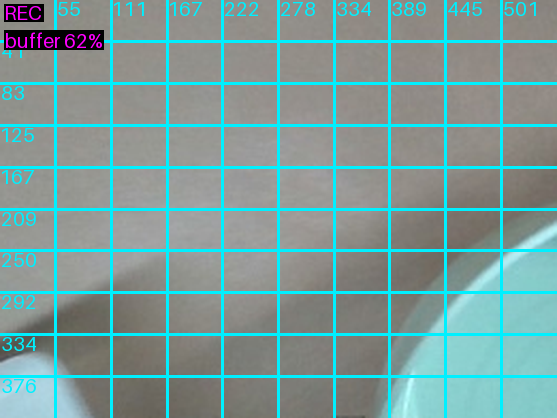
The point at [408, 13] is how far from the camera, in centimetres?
25.5 cm
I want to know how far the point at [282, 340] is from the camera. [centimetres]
28.1 cm
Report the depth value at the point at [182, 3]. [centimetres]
27.2 cm
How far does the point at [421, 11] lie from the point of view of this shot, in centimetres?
25.4 cm
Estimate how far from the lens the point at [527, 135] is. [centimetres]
25.2 cm
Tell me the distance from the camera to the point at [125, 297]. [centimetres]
29.1 cm
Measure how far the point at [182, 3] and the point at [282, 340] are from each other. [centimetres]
11.5 cm
